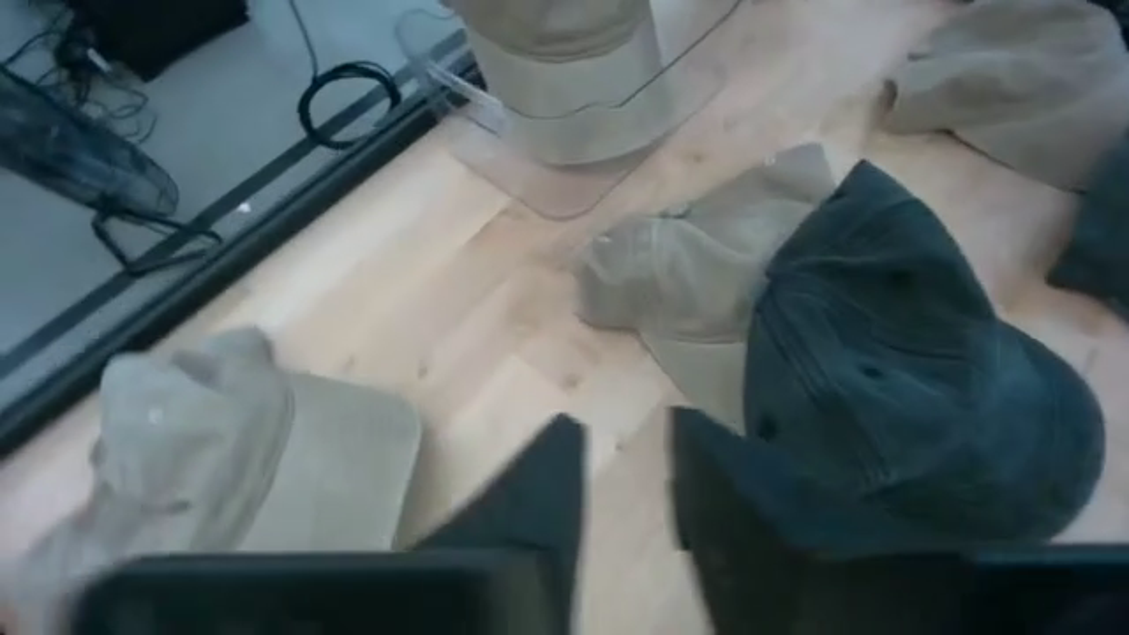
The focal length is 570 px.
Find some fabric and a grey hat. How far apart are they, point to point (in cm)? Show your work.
Fabric: at (923, 408), depth ~ 25.7 cm
Grey hat: at (547, 29), depth ~ 40.2 cm
Gap in the image plane ~ 30.3 cm
Depth gap = 40.2 - 25.7 = 14.5 cm
Distance = sqrt(gap in the image plane**2 + depth gap**2) = sqrt(30.3**2 + 14.5**2) = 33.6 cm
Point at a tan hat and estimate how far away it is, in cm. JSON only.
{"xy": [1013, 80], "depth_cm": 40.8}
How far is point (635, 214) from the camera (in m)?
0.43
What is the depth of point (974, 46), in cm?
45.3
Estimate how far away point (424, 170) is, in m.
0.47
